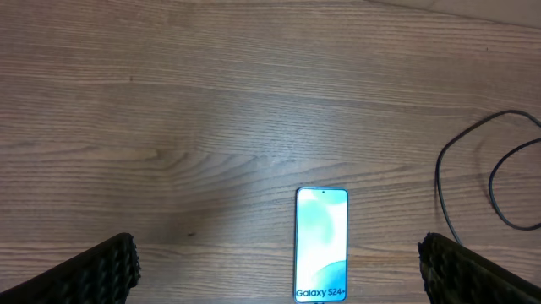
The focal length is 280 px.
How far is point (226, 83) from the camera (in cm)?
38.1
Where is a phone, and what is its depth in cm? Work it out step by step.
Position in the image: (319, 279)
Edge pixels: (295, 244), (346, 246)
Span in pixels = √((346 − 295)² + (246 − 244)²) = 51 px
Actual span ≈ 7.4 cm
Distance from the camera = focal length × actual span / span in pixels = 280 × 7.4 / 51 = 40.6 cm
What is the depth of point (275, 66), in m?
0.394
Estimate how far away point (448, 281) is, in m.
0.075
